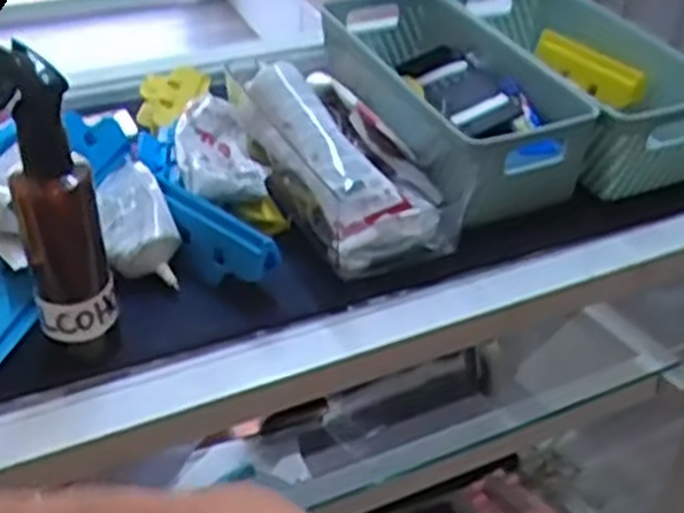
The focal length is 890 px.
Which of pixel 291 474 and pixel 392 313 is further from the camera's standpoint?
pixel 291 474

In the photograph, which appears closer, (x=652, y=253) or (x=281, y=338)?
(x=281, y=338)

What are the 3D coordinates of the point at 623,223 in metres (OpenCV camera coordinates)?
(0.192, -0.022, 0.598)

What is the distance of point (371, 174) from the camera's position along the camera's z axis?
0.533m

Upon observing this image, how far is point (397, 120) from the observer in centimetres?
56.7

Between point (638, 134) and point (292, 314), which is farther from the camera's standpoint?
point (638, 134)

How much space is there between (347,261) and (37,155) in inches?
7.18

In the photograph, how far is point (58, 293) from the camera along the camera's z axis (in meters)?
0.446

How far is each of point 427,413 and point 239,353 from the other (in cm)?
54.4

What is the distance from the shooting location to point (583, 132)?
0.547 m

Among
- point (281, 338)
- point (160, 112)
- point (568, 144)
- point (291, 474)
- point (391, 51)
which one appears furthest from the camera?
point (291, 474)

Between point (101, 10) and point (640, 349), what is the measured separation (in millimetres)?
2276

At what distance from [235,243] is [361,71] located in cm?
17.2

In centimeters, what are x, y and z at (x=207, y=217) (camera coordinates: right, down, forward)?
(-7.6, -2.2, 50.8)

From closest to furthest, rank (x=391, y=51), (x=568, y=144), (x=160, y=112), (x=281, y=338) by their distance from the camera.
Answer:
(x=281, y=338), (x=568, y=144), (x=160, y=112), (x=391, y=51)

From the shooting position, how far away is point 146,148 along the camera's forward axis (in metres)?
0.581

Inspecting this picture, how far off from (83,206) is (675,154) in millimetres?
399

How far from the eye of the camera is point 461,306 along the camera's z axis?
519 mm

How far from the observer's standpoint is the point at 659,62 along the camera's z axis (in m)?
0.634

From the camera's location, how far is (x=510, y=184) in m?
0.554

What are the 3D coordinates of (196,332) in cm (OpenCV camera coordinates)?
(-8.2, 4.3, 50.2)

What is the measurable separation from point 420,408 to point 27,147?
672 mm

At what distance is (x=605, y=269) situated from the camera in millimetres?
556
